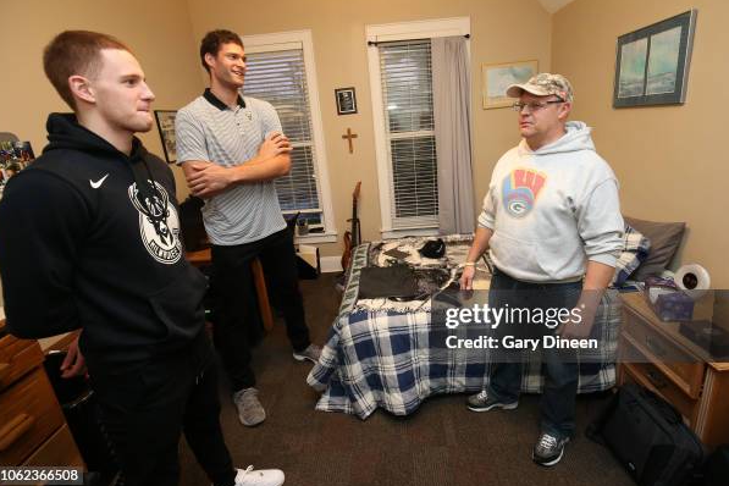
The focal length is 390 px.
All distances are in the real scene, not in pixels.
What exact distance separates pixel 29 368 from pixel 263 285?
1.60m

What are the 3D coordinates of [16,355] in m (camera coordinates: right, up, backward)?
(-1.11, -0.36, -1.25)

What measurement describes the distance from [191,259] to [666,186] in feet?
9.53

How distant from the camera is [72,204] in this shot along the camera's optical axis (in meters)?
0.85

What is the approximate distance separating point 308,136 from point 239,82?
205 centimetres

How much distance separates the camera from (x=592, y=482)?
1.52 m

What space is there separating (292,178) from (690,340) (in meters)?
3.36

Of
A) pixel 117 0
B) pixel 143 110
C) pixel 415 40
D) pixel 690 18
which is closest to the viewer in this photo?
pixel 143 110

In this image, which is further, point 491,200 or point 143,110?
point 491,200

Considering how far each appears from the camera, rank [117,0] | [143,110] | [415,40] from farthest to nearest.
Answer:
1. [415,40]
2. [117,0]
3. [143,110]

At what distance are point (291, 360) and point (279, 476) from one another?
3.05 feet

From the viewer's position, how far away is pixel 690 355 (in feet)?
4.88

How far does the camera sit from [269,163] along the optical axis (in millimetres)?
1840

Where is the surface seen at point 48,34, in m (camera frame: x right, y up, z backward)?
(-1.69, 1.12, -2.09)

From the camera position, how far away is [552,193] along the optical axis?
54.3 inches

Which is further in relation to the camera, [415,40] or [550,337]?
[415,40]

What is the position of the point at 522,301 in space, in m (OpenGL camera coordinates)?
(0.64, -0.24, -1.60)

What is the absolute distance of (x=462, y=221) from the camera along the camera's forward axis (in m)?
3.82

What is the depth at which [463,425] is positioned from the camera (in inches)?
73.2

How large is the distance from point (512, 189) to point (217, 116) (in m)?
1.33

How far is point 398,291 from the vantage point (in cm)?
225

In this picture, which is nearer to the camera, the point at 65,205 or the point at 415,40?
the point at 65,205

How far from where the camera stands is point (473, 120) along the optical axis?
144 inches
